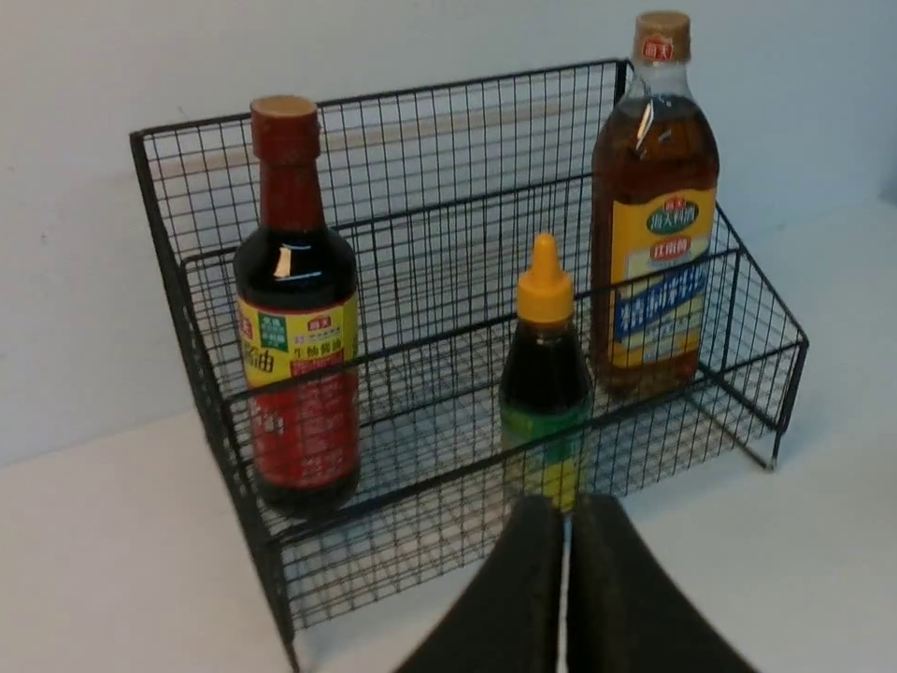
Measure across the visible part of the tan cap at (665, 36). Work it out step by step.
Physical size ≈ 3.1 cm
Opposite edges: (635, 36), (689, 36)
Size in pixels = 689 - 635 = 54 px
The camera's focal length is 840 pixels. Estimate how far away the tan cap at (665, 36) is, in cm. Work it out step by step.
Distance from the camera = focal length · physical size / size in pixels = 840 · 3.1 / 54 = 48.2 cm
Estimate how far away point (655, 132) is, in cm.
51.7
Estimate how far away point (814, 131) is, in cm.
89.8
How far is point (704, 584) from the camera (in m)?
0.541
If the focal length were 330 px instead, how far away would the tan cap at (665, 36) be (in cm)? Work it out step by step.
Distance from the camera = focal length · physical size / size in pixels = 330 · 3.1 / 54 = 18.9 cm
